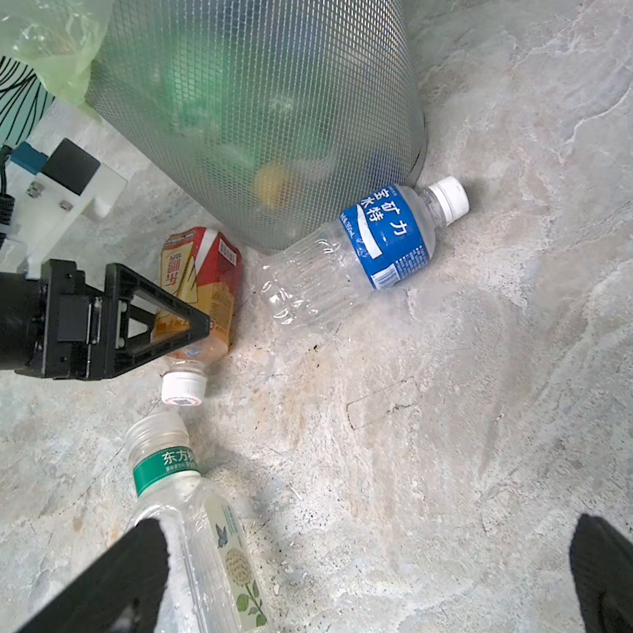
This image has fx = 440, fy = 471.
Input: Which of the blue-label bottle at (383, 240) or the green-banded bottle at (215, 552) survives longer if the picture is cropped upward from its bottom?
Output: the blue-label bottle
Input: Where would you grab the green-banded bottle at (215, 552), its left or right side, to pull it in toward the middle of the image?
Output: right
